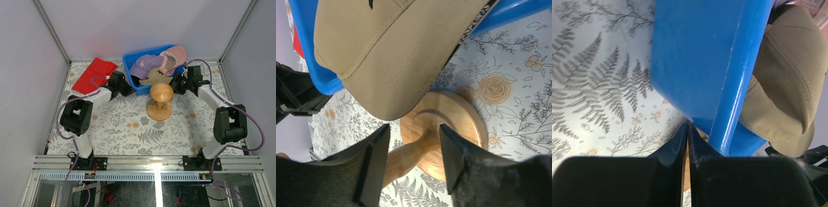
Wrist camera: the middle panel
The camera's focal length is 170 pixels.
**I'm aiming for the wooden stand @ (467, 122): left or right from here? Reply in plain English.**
Aligning the TCP with the wooden stand @ (467, 122) requires a shift to the right.

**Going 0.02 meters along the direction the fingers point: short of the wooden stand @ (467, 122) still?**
Yes

